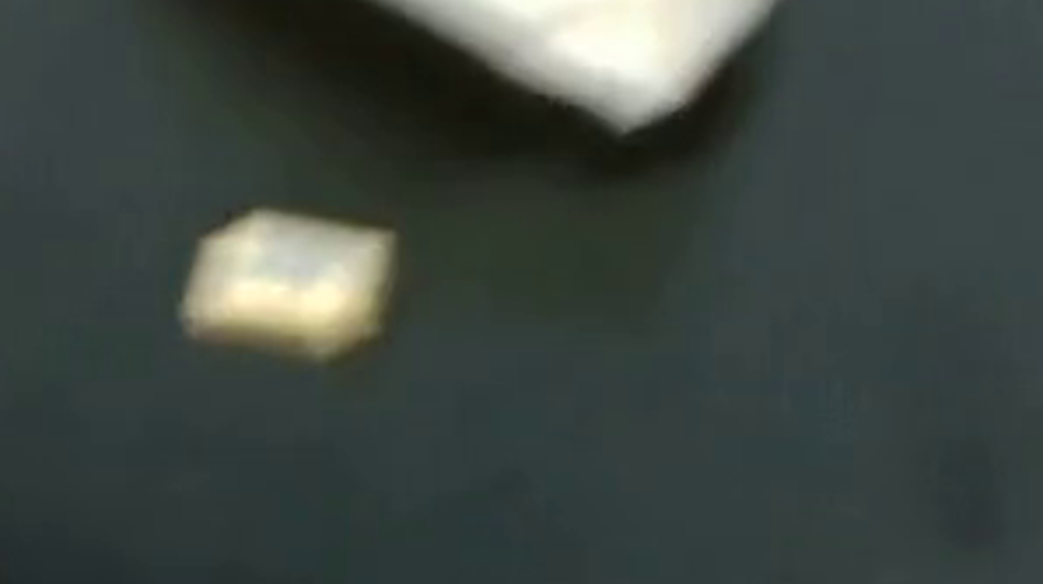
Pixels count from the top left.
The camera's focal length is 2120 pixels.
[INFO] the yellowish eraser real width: 45 millimetres
